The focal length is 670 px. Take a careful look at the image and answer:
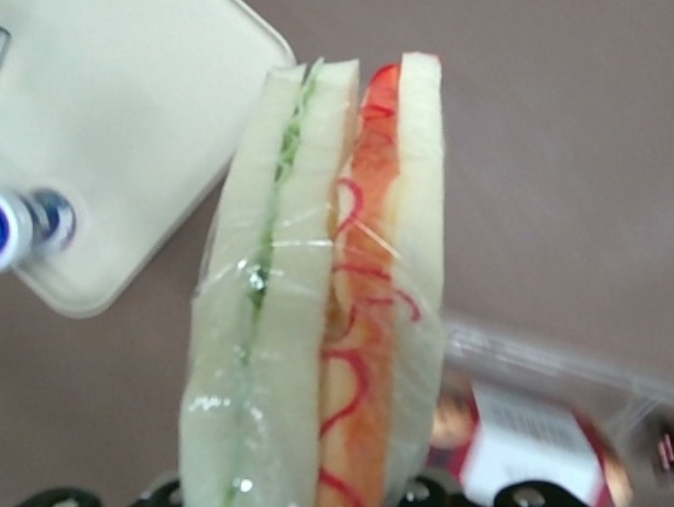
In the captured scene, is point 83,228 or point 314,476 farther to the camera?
point 83,228

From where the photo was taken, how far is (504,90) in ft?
1.56

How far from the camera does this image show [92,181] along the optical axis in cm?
50.6

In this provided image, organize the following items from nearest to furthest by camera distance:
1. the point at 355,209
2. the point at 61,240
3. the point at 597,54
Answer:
the point at 355,209 < the point at 597,54 < the point at 61,240

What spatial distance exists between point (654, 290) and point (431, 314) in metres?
0.41

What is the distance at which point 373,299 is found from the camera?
0.12 m

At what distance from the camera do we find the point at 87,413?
1.733ft

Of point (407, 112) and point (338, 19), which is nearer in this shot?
point (407, 112)

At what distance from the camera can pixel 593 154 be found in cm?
47.5

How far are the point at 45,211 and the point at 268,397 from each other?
16.47 inches

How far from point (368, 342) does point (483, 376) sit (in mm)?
397

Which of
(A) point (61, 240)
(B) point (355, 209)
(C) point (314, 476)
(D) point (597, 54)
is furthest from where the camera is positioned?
(A) point (61, 240)

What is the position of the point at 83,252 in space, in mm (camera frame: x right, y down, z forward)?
(-193, -1, 513)

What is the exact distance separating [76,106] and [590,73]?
0.38 meters

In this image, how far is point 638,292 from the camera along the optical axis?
0.48 meters

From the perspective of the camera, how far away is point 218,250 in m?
0.13

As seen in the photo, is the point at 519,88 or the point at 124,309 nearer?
the point at 519,88

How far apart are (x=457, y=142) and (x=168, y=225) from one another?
0.23 meters

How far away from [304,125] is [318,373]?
6.0cm

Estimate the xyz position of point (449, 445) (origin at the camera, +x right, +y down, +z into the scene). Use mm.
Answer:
(65, 111, 392)

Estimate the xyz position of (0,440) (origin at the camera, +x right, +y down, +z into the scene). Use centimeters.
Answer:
(-26.3, 14.6, 53.6)

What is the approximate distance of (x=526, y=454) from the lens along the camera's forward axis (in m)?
0.39

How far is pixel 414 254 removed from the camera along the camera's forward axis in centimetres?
13.0
